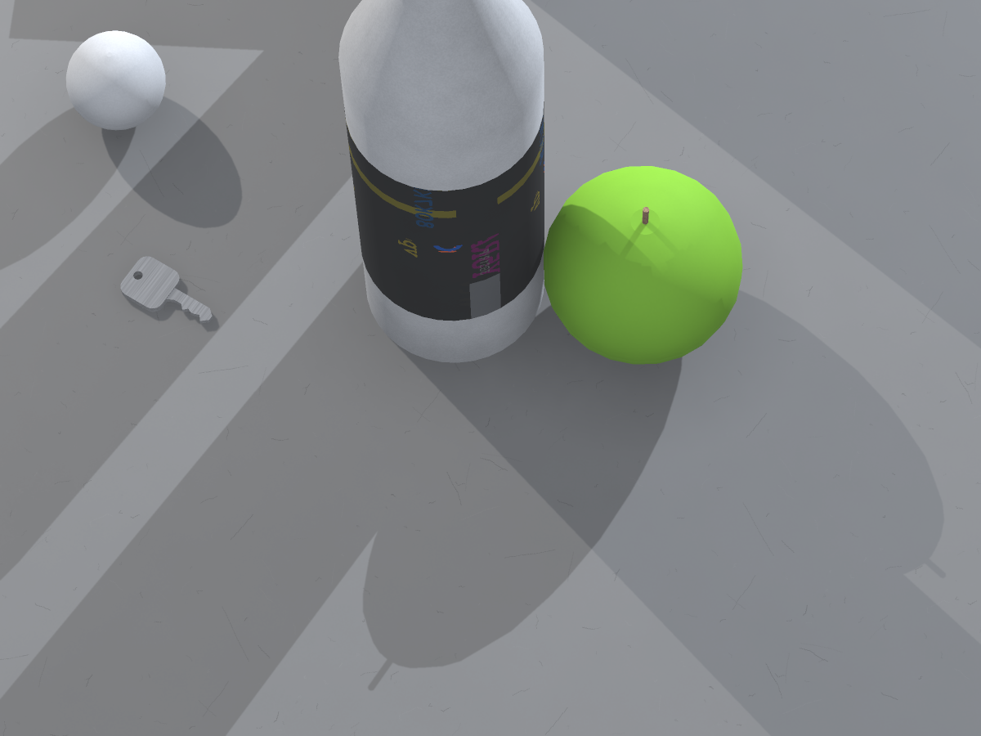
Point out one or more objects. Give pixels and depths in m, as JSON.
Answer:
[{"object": "ball", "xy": [115, 80], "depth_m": 1.290}]

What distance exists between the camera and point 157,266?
129.3 cm

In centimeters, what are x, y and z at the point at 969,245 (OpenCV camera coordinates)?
(20.4, -5.2, 129.4)

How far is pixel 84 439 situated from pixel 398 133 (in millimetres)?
236

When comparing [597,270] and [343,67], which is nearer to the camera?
[343,67]

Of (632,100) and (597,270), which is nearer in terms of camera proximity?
(597,270)

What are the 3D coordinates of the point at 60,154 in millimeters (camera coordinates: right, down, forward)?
(-187, -93, 1321)

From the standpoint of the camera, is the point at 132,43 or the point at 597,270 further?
the point at 132,43

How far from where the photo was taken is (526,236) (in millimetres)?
1206

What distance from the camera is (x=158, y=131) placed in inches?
52.17

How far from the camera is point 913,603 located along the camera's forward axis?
4.019ft

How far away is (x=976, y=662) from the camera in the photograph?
1.214 m

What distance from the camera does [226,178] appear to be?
131.4 centimetres

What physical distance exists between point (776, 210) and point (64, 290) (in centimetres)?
30.6

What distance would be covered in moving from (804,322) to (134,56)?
307 millimetres

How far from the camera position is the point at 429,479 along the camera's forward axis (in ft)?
4.108

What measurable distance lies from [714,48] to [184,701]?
374 millimetres

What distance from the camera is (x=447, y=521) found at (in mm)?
1244
